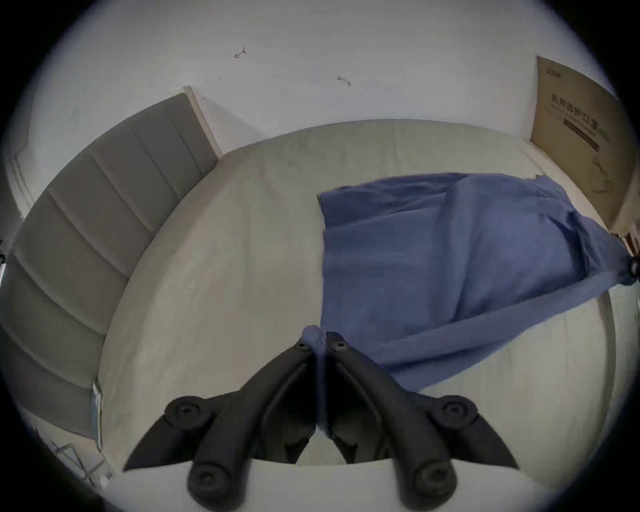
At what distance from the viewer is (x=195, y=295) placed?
0.798 feet

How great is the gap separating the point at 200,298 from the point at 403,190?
0.35 meters

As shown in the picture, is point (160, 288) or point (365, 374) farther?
point (160, 288)

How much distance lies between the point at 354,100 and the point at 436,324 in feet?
2.50

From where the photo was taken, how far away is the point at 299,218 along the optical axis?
293mm

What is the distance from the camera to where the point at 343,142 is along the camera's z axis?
0.47 meters

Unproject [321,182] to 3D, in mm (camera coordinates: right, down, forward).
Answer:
(3, -143, 346)

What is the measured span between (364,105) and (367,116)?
0.05 m

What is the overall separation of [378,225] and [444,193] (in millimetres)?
127

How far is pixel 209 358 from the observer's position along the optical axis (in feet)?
0.59

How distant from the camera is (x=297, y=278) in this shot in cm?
22.5

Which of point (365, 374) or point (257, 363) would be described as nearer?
point (365, 374)

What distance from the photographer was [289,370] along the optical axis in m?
0.07

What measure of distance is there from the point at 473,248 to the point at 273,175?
42.1 cm

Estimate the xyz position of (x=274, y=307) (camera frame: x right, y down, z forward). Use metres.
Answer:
(-0.052, 0.058, 0.208)

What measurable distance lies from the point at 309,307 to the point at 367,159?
1.129 feet

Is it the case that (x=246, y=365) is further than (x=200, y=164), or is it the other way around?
(x=200, y=164)

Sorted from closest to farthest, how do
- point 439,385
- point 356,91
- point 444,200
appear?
point 439,385 → point 444,200 → point 356,91

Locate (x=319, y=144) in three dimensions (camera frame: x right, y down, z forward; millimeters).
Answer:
(-2, -326, 488)

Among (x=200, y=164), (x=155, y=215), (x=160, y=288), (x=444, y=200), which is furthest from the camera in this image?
(x=200, y=164)

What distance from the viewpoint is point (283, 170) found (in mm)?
420

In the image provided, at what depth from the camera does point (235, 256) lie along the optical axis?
0.27 metres

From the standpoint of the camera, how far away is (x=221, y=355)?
18.2 cm
